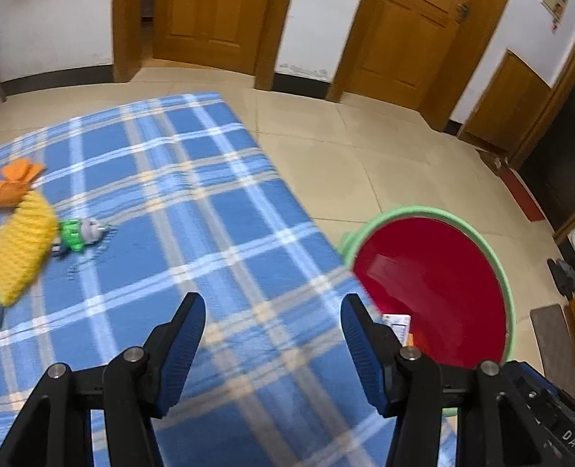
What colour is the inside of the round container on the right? The inside of the round container is deep red.
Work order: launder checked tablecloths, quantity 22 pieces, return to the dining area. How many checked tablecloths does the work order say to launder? The work order says to launder 22 pieces.
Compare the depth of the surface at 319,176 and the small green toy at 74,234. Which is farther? surface at 319,176
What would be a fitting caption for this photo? A robot gripper hovers over a checked cloth with a few small objects and a round container on it.
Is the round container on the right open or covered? Open at the top
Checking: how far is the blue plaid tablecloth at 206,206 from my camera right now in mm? 225
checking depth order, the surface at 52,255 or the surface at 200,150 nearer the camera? surface at 52,255
